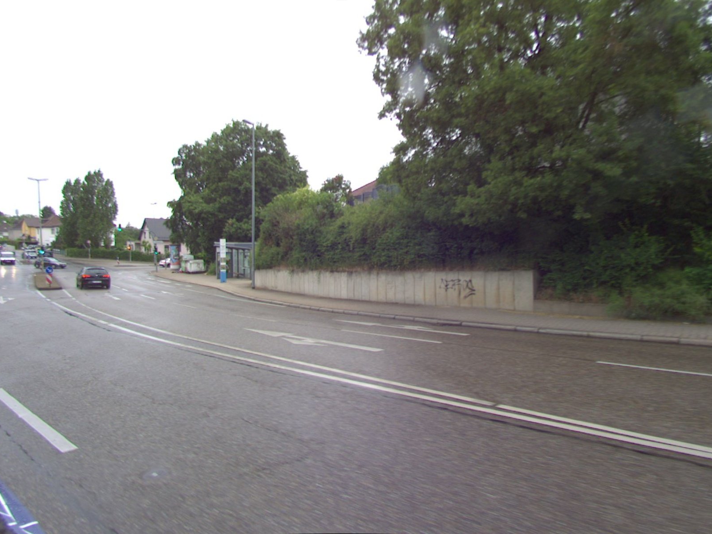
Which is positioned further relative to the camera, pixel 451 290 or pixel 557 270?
pixel 451 290

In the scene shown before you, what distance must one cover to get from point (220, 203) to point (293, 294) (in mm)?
27867

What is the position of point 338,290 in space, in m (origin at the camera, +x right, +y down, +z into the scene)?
(-0.81, 1.04, 20.28)

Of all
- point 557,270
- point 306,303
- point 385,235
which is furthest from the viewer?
point 306,303

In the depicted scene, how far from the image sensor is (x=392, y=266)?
17.7 metres

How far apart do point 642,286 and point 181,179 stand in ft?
197

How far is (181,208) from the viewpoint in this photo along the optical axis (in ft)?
191

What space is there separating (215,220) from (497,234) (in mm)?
39601

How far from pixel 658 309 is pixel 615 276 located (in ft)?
4.16

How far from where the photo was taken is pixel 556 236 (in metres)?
13.7

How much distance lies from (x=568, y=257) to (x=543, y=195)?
2.71 meters

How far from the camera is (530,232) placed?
14.1 metres

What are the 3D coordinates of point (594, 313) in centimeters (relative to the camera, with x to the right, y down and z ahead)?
(649, 121, 1226)

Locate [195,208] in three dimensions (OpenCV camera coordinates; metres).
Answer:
(-17.87, -6.33, 48.75)

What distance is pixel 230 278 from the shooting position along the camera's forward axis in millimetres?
40125

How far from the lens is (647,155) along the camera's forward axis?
433 inches

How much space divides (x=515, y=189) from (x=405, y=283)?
243 inches

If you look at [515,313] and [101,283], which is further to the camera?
[101,283]

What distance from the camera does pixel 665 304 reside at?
11.0m

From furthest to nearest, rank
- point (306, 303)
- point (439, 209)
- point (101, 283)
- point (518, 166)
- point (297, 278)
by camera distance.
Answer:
point (101, 283), point (297, 278), point (306, 303), point (439, 209), point (518, 166)

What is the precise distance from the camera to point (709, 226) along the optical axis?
12567mm

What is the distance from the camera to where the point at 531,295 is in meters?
13.5

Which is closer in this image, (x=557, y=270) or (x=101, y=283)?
(x=557, y=270)
